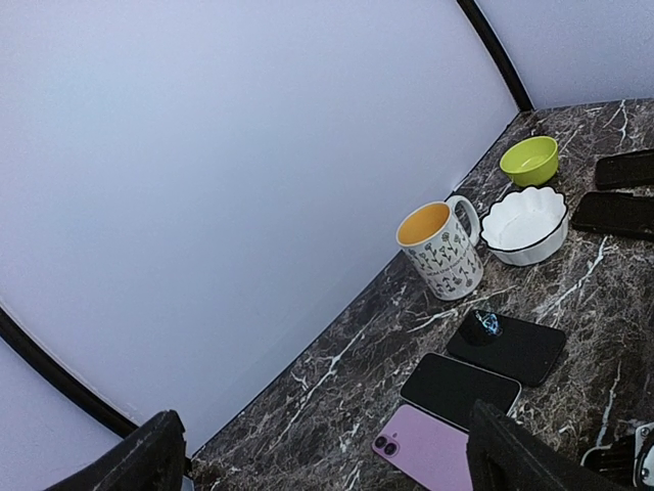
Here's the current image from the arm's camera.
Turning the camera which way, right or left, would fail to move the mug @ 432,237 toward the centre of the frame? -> Left.
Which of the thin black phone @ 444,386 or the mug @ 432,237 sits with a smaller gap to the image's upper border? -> The mug.
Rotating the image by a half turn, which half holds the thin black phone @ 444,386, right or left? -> Left.
